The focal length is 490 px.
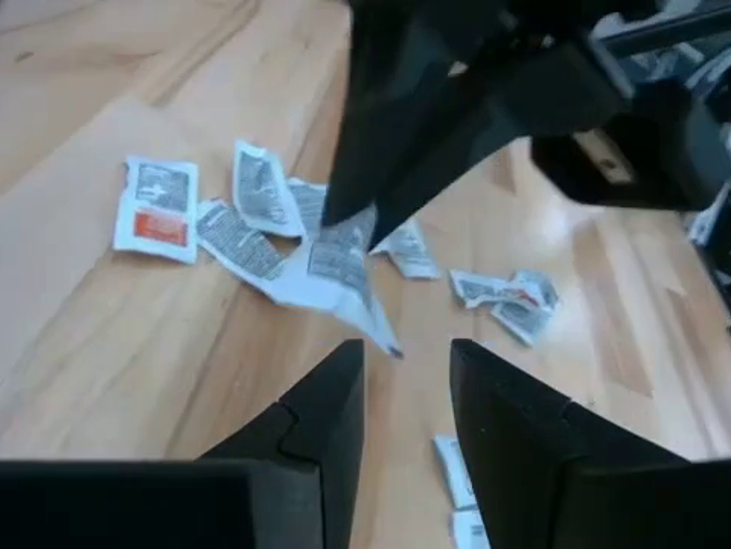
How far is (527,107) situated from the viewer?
135 millimetres

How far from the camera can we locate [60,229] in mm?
193

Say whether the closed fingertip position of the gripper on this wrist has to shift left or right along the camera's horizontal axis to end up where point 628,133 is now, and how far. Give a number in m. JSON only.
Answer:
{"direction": "right", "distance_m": 0.077}

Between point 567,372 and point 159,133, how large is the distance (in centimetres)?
25.8

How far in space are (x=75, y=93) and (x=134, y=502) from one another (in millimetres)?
267

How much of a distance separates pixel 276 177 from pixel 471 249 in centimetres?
13.1

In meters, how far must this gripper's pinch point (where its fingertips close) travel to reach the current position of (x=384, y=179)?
0.053

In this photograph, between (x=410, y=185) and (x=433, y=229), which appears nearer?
(x=410, y=185)

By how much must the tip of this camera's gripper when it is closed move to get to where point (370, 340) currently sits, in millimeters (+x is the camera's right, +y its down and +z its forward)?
(-8, 11, 121)

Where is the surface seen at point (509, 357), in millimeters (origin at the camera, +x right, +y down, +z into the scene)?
(78, 45, 266)

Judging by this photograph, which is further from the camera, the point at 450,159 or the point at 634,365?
the point at 634,365

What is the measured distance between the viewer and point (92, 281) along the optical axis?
0.186m

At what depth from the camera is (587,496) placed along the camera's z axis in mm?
53

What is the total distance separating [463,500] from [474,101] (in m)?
0.150

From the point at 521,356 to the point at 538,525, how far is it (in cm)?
21.6

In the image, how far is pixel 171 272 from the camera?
20.4cm

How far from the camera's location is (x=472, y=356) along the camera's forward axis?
0.095 meters

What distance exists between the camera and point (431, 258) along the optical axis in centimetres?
28.9

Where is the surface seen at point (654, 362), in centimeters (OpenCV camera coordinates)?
(19.5, 5.9, 33.0)

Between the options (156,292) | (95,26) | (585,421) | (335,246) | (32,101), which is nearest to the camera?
(585,421)

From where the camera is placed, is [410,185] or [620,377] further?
[620,377]

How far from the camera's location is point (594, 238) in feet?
1.337

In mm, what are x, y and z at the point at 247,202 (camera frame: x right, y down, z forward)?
(-59, -36, 245)

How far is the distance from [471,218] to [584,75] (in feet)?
0.668

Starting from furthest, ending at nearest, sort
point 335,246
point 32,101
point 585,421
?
point 32,101, point 335,246, point 585,421

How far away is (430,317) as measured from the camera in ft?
0.844

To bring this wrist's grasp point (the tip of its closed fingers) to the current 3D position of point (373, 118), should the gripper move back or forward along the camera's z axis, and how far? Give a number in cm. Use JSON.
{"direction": "forward", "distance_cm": 2.1}
